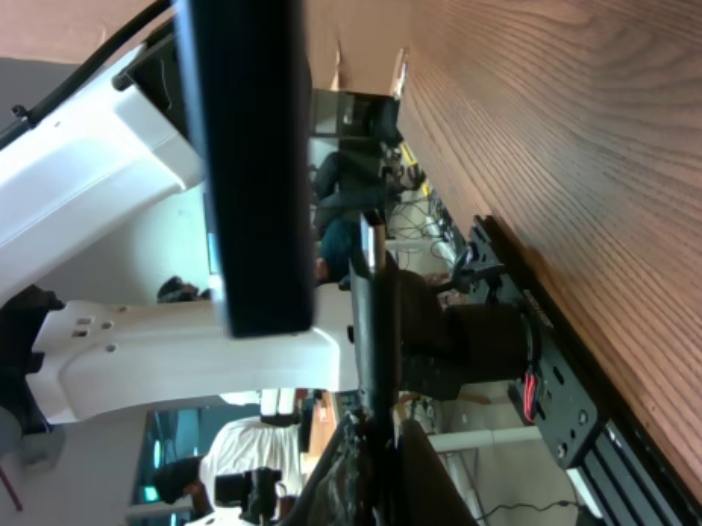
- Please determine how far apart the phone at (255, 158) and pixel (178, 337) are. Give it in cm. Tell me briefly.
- Approximately 29.7 centimeters.
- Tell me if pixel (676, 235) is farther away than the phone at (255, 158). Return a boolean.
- true
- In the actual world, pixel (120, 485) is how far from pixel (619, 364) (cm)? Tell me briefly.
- I get 469.6 centimeters.
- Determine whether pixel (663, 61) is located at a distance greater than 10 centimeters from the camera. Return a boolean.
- true
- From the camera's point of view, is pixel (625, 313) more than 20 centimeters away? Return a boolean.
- true
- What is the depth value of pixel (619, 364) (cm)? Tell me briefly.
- Maybe 31.8 centimeters.
